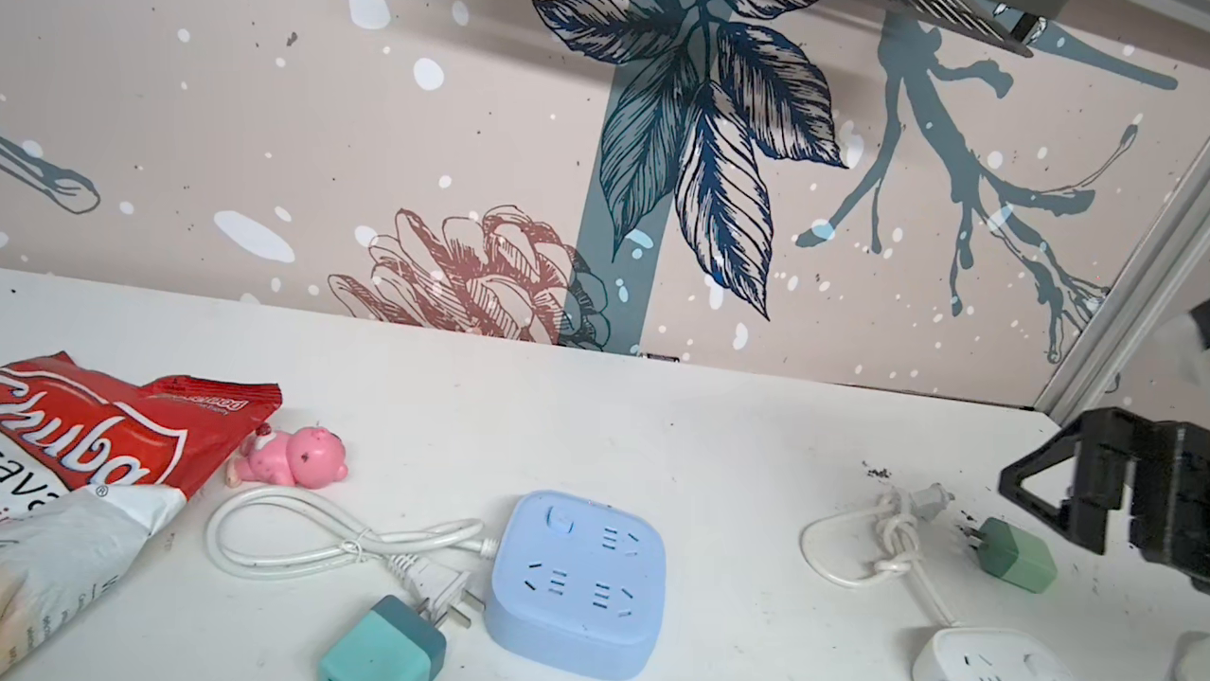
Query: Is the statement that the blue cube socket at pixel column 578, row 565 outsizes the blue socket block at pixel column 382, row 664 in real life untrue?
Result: no
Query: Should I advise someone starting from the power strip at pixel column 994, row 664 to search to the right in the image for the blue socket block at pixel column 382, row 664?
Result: no
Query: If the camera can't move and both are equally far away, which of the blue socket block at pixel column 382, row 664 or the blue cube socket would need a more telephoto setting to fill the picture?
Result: the blue socket block
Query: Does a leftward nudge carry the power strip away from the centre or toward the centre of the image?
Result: toward the centre
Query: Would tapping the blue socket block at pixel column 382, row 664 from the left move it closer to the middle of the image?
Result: yes
